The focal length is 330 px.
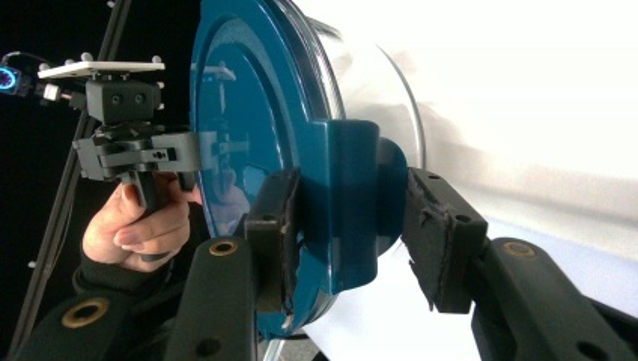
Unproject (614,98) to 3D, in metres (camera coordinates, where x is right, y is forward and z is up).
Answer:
(0.231, 0.254, 0.064)

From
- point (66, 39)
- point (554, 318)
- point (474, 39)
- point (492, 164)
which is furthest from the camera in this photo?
point (66, 39)

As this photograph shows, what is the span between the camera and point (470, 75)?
36.1 centimetres

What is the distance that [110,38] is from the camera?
39.08 inches

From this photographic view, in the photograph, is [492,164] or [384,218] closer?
[384,218]

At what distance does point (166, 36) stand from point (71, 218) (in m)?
0.660

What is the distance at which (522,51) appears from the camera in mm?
324

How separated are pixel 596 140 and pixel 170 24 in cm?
117.8

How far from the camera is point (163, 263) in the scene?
0.321 meters

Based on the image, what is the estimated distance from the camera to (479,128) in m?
0.337

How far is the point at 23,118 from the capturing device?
0.944m

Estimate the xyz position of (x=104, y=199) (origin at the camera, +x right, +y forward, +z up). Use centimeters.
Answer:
(-70.3, 106.9, -6.3)

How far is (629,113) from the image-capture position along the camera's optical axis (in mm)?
244

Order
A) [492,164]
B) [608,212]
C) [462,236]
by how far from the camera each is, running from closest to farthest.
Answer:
1. [462,236]
2. [608,212]
3. [492,164]

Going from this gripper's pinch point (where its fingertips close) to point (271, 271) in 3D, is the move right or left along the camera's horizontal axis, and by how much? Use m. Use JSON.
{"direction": "left", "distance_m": 0.019}

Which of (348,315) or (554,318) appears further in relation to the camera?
(348,315)

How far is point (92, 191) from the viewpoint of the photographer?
1.039 metres

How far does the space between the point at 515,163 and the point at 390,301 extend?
8.13 inches

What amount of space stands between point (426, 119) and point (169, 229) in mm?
305

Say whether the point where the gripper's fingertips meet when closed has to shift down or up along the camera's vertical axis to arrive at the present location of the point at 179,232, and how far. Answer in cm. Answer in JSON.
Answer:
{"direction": "down", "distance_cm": 4.0}

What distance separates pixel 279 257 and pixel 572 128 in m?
0.304

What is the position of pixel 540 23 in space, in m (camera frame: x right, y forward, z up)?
(0.221, 0.322, 0.156)

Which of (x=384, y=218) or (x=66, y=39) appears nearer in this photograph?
(x=384, y=218)

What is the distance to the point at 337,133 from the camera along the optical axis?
0.287 feet

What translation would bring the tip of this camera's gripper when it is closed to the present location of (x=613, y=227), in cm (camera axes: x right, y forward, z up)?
(20.6, 12.4, -2.8)

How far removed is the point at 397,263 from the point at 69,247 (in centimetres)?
111.6

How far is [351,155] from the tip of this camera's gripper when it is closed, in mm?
27
